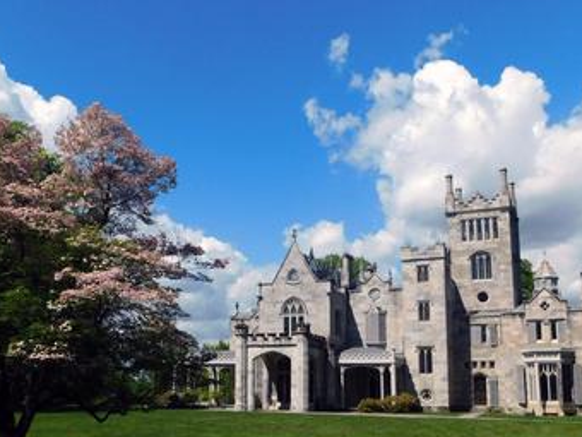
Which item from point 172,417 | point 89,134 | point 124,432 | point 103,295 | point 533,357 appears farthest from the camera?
point 533,357

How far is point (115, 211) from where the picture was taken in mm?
18274

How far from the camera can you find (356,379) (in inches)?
2267

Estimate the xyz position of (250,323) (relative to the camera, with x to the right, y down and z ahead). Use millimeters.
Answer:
(-3707, 9553, 60901)

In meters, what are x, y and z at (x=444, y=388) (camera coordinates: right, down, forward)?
(11.77, 13.17, 52.72)

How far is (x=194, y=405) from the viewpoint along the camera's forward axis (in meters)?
52.2

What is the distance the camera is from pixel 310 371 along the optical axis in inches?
2054

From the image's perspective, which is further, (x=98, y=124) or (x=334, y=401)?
(x=334, y=401)

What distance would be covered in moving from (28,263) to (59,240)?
887mm

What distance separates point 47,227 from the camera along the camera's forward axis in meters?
14.7

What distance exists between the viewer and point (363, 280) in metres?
60.5

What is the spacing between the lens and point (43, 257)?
15.3m

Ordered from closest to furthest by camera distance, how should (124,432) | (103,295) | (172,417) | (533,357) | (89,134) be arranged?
(103,295) → (89,134) → (124,432) → (172,417) → (533,357)

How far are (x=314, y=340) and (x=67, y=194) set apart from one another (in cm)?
3859

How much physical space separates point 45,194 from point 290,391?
4276 centimetres

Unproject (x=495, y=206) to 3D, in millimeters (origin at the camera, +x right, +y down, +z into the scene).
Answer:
(16787, -864, 58090)

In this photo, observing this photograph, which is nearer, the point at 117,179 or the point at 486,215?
the point at 117,179

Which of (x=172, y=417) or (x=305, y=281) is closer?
(x=172, y=417)

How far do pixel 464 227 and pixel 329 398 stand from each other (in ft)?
60.4

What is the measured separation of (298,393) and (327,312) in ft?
27.4

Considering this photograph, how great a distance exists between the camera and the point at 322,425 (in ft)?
102

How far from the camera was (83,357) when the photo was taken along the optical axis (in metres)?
15.3

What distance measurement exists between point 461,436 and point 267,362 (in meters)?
29.6
